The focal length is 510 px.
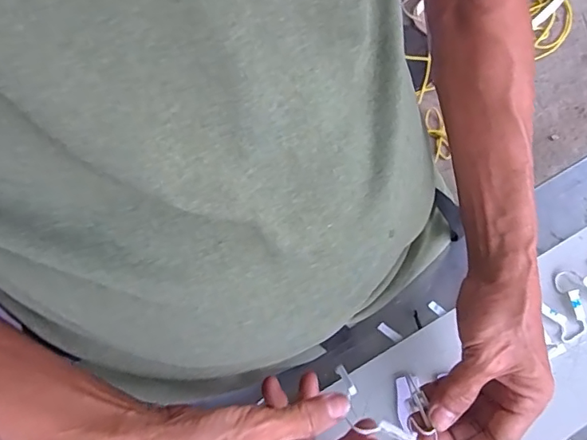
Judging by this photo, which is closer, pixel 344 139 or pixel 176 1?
pixel 176 1

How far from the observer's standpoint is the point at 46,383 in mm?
338

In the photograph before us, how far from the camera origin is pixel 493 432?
327 millimetres

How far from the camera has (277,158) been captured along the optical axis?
259 millimetres

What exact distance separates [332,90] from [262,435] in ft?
0.697

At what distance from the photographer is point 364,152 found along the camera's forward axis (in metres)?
0.283

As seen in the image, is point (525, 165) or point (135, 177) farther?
point (525, 165)

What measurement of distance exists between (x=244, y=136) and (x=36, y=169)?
8.6 cm

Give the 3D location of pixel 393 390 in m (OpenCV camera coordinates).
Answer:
(0.087, 0.147, 0.430)

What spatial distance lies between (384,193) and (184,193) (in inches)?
4.33

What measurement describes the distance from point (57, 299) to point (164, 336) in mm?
55

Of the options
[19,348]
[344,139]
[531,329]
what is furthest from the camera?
[19,348]

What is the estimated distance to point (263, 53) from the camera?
0.735 feet

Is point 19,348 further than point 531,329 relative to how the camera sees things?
Yes

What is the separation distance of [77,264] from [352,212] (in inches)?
5.22

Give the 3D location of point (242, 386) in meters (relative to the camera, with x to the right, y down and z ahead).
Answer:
(-0.036, 0.131, 0.419)

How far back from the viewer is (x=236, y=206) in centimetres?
24.8

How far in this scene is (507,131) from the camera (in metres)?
0.336

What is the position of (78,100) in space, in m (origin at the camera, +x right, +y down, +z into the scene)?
(-0.071, -0.041, 0.195)

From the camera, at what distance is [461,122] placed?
0.359 m

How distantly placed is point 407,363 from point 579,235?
20.2 cm

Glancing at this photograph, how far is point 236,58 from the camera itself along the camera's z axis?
212 mm

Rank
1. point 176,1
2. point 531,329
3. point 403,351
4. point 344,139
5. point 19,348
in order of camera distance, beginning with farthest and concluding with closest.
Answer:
point 403,351
point 19,348
point 531,329
point 344,139
point 176,1
